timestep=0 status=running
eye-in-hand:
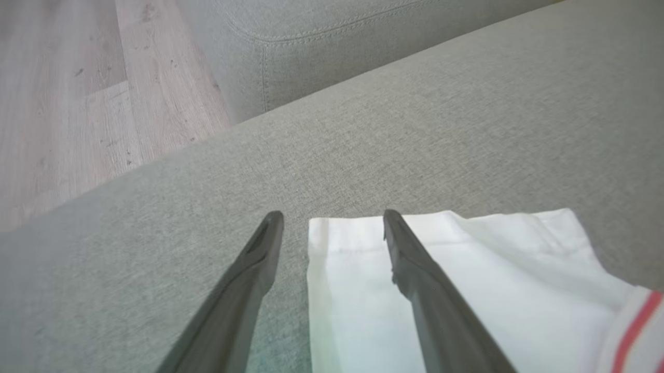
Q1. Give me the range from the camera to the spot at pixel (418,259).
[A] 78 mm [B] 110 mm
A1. A

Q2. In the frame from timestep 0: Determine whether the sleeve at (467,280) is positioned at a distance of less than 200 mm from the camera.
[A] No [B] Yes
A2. B

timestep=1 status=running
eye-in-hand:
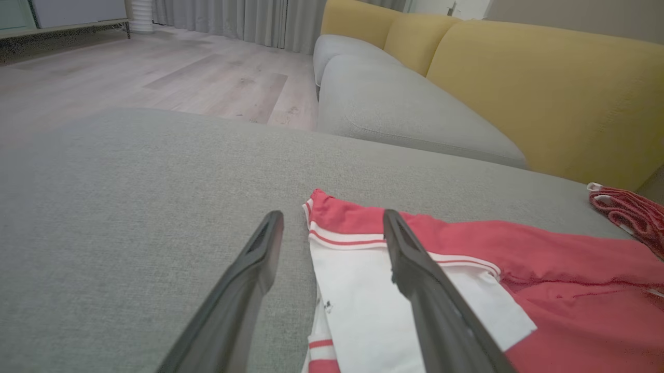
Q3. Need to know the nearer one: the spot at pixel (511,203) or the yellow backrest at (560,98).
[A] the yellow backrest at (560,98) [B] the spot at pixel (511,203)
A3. B

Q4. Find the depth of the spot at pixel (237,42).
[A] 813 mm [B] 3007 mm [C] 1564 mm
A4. B

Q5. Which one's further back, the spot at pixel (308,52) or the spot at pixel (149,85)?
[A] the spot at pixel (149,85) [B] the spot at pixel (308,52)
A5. B

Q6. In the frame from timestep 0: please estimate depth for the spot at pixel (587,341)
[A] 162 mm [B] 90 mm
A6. B

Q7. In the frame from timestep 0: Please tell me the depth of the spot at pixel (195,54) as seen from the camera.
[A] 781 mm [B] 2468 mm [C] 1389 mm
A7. A

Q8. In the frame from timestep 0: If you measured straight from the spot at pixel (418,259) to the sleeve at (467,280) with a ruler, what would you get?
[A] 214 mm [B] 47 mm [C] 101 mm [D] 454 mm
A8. B

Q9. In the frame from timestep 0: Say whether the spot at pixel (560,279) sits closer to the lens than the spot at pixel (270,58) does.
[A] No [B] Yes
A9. B

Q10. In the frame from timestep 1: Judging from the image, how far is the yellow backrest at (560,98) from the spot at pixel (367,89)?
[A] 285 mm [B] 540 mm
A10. B

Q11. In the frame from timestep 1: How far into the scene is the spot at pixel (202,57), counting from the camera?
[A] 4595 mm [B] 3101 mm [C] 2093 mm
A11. C

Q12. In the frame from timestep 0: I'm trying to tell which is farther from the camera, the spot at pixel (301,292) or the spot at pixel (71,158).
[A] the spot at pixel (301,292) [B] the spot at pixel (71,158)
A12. B

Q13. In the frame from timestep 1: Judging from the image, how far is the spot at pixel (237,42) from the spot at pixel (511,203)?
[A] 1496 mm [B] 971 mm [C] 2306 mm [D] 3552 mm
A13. D

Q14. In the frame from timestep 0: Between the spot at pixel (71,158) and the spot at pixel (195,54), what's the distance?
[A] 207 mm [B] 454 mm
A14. B

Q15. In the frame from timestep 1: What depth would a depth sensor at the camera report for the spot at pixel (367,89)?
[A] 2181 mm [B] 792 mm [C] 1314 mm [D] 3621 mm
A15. B

